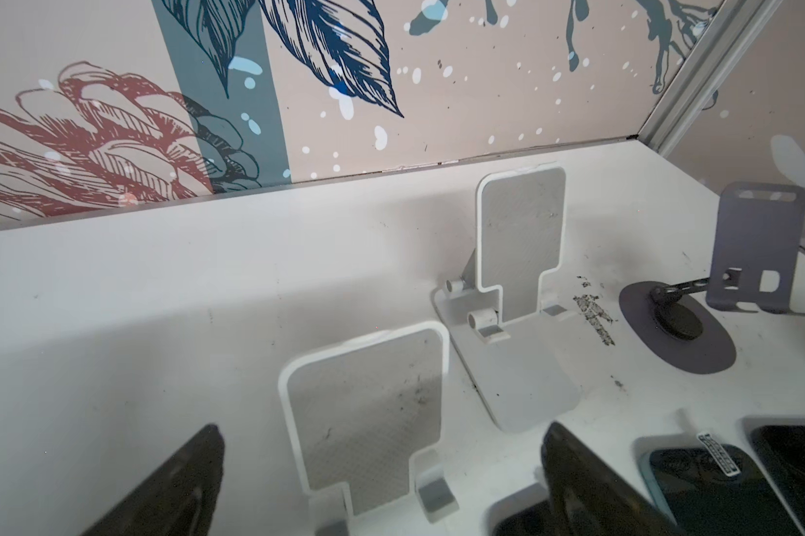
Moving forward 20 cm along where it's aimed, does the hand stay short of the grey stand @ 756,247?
No
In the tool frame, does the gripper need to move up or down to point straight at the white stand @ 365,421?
down
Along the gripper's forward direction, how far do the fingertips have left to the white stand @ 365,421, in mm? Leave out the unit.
28
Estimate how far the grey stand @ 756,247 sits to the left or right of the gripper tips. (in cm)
right by 25.9
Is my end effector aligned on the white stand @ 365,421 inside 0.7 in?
No
